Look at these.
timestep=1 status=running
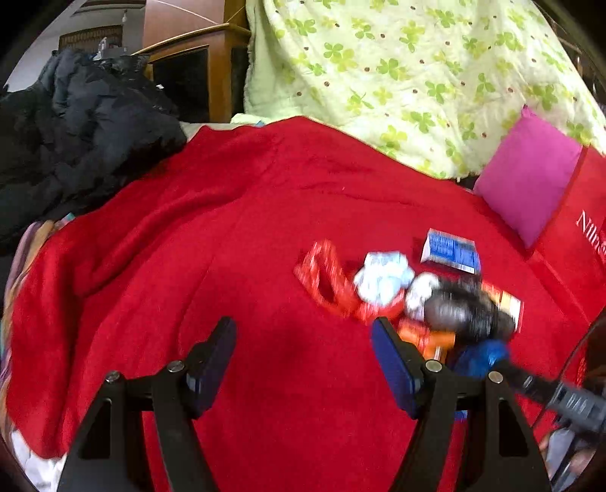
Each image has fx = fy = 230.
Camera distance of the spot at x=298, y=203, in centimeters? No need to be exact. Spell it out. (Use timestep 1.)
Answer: Forty-one centimetres.
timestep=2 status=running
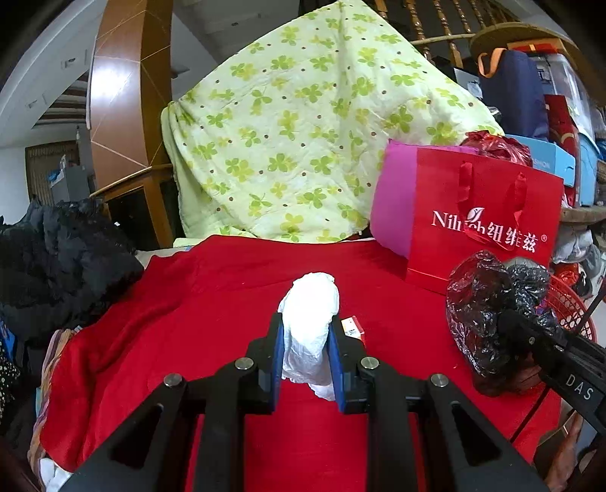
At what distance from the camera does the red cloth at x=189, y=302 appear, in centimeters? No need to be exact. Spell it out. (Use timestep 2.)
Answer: Sixty-two centimetres.
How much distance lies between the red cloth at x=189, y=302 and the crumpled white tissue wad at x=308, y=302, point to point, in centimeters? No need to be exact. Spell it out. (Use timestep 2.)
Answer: Sixty-one centimetres.
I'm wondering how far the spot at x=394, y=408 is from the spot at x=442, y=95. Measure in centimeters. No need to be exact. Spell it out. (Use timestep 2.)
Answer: Eighty-nine centimetres.
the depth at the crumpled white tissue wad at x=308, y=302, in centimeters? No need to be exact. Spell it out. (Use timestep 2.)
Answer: Eleven centimetres.
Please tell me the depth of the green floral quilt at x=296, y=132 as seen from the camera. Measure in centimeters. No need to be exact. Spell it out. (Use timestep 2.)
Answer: Ninety-nine centimetres.
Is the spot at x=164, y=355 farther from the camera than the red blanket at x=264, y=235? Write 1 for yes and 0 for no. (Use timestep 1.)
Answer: 0
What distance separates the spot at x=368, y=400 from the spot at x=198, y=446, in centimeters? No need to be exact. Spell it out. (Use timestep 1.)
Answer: Nineteen centimetres.
